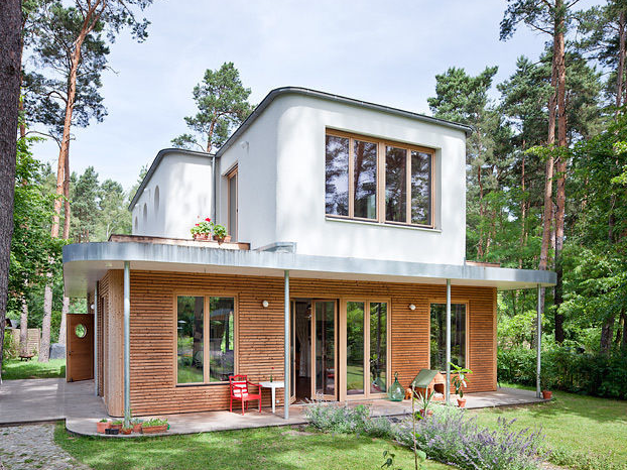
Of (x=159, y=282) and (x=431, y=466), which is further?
(x=159, y=282)

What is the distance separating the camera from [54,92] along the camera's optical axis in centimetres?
1987

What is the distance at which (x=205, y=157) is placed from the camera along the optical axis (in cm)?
1314

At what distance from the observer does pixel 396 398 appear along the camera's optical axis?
1030cm

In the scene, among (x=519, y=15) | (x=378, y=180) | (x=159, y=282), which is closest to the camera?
(x=159, y=282)

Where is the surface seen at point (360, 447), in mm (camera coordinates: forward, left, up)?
(6766, -655, -2968)

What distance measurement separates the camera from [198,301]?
361 inches

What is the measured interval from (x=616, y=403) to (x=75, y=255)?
11.6 m

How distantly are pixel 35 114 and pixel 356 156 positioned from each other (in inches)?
658

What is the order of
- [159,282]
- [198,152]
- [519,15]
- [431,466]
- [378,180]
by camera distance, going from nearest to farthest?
[431,466] < [159,282] < [378,180] < [198,152] < [519,15]

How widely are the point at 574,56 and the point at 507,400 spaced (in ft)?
44.6

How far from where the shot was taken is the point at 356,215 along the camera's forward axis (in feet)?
33.1

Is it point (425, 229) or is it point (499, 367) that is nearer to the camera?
point (425, 229)

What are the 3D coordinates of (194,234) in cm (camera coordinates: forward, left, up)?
(997, 245, 1)

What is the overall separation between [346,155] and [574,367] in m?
8.24

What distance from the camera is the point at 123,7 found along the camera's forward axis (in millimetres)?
18694

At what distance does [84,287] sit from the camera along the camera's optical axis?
13.2 metres

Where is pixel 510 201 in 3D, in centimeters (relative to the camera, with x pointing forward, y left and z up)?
(2285, -928, 159)

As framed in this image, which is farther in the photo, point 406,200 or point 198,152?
point 198,152

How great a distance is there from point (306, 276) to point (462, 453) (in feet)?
15.5

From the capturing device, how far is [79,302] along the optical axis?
3313cm

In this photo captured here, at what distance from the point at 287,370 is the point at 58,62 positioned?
694 inches

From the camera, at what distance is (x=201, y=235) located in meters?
9.97
